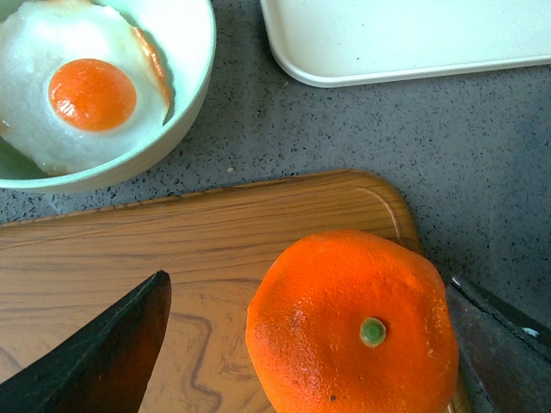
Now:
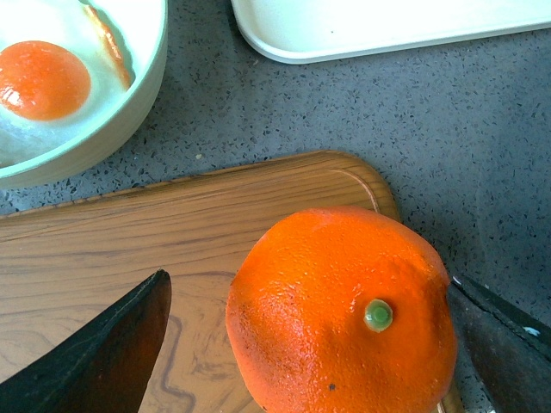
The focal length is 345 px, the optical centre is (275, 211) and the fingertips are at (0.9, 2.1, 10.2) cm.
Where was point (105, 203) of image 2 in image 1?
[144, 209]
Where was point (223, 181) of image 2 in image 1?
[253, 194]
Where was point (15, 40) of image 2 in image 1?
[72, 58]
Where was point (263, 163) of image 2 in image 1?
[290, 178]
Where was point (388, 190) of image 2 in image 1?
[407, 209]
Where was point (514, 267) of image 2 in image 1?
[526, 288]
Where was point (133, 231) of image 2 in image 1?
[170, 236]
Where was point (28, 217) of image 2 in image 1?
[74, 219]
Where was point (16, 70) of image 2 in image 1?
[74, 85]
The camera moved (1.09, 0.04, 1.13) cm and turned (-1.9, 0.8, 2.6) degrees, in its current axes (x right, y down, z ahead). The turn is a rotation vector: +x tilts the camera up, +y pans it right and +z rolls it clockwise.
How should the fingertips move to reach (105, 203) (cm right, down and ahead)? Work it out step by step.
Same point in image 1: (144, 209)
Lens distortion: small
Corrected for the turn = (144, 209) rotated by (1.9, -0.8, -2.6) degrees = (138, 204)
Disparity in x = 138 - 105 = 33 px
Pixels from centre = 138 - 275 = -137 px
Depth = (focal length * move right - pixels from centre * move ahead) / disparity = (345 * 1.09 - (-137) * 1.13) / 33 = (376.05 - (-154.81)) / 33 = 530.86 / 33 = 16.1 cm
Right of the camera = (x - centre x) * depth / focal length = (105 - 275) * 16.1 / 345 = -7.9 cm
Down from the camera = (y - centre y) * depth / focal length = (203 - 211) * 16.1 / 345 = -0.4 cm
Offset = (right, down, depth) - fingertips = (-7.9, -0.4, 16.1) - (0.9, 2.1, 10.2) = (-8.8, -2.5, 5.9) cm
Between the fingers? no
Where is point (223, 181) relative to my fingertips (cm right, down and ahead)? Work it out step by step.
Same point in image 1: (253, 194)
Lens distortion: small
Corrected for the turn = (253, 194) rotated by (1.9, -0.8, -2.6) degrees = (247, 184)
Disparity in x = 247 - 223 = 24 px
Pixels from centre = 247 - 275 = -28 px
Depth = (focal length * move right - pixels from centre * move ahead) / disparity = (345 * 1.09 - (-28) * 1.13) / 24 = (376.05 - (-31.64)) / 24 = 407.69 / 24 = 17.0 cm
Right of the camera = (x - centre x) * depth / focal length = (223 - 275) * 17.0 / 345 = -2.6 cm
Down from the camera = (y - centre y) * depth / focal length = (181 - 211) * 17.0 / 345 = -1.5 cm
Offset = (right, down, depth) - fingertips = (-2.6, -1.5, 17.0) - (0.9, 2.1, 10.2) = (-3.5, -3.6, 6.8) cm
Between the fingers? no
